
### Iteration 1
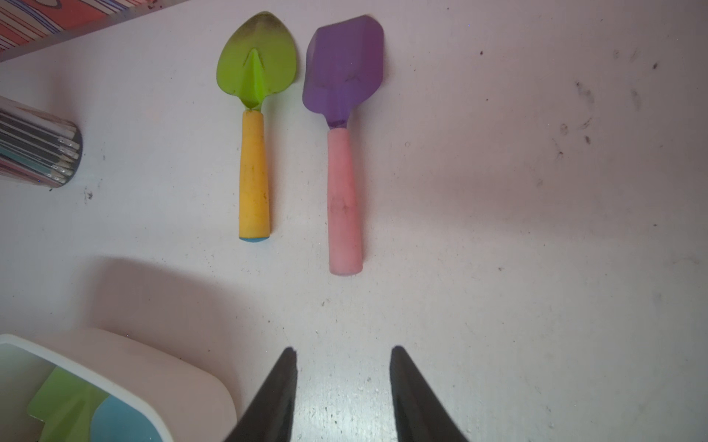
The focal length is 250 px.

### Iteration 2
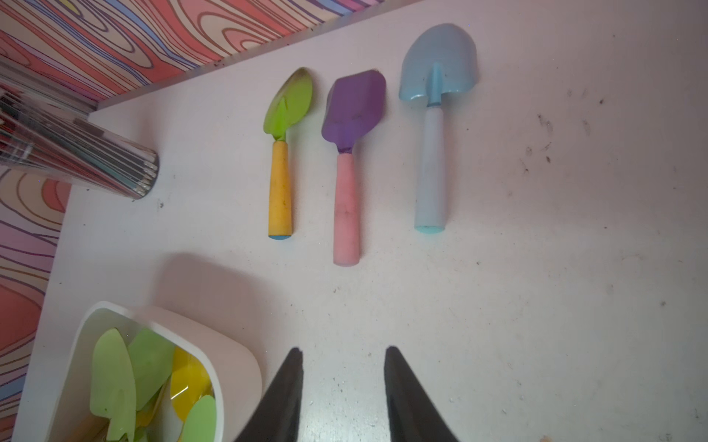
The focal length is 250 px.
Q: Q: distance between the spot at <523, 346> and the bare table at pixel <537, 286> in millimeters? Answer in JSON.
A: {"result_mm": 44}
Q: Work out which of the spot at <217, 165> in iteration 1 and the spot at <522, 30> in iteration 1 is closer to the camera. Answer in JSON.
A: {"result": "spot at <522, 30> in iteration 1"}
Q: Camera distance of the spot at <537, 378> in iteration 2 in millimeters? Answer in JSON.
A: {"result_mm": 180}
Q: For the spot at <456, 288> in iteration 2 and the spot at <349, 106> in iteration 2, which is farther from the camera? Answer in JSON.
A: {"result": "spot at <349, 106> in iteration 2"}
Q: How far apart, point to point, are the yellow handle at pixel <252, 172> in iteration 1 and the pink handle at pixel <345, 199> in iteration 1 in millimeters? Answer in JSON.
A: {"result_mm": 85}
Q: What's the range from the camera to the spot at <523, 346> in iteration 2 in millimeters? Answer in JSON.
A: {"result_mm": 186}
